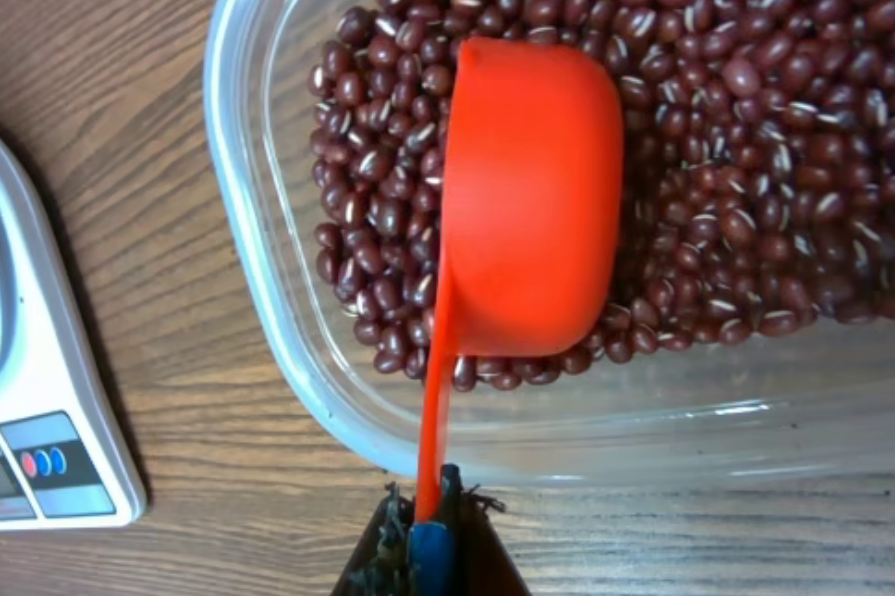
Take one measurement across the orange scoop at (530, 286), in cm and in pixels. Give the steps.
Actual size: about 3.1 cm
Opposite edges: (438, 278), (606, 293)
Apparent size = sqrt((606 - 438)^2 + (293 - 278)^2) = 169 px
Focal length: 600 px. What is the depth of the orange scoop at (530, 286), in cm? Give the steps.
Depth = focal length * actual size / apparent size = 600 * 3.1 / 169 = 11.0 cm
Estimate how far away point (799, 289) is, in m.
0.115
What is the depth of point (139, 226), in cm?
25.4
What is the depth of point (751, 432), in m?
0.093
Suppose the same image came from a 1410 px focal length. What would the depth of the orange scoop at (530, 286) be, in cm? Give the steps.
Depth = focal length * actual size / apparent size = 1410 * 3.1 / 169 = 25.9 cm
